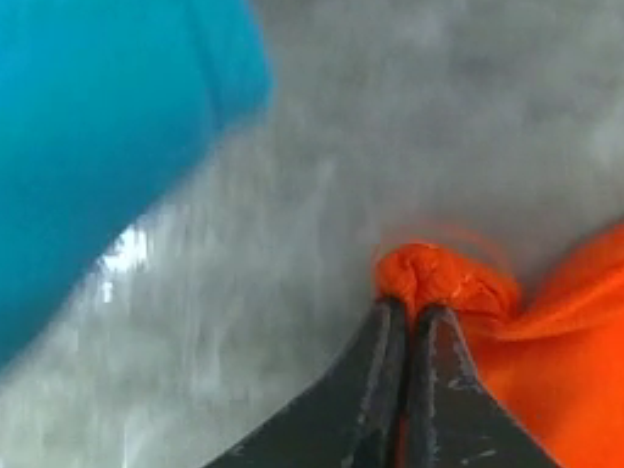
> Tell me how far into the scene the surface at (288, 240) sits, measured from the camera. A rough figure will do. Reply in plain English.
Its depth is about 6 inches.
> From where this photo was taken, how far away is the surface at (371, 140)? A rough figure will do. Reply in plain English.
Its depth is about 6 inches.
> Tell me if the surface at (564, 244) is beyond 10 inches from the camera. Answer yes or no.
No
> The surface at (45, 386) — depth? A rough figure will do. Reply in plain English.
Looks like 6 inches.
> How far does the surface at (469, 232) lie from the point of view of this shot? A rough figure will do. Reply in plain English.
The camera is 6 inches from the surface at (469, 232).
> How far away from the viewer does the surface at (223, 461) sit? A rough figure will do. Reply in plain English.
Close to 3 inches.
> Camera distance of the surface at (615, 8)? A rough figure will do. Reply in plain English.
It's 6 inches away.
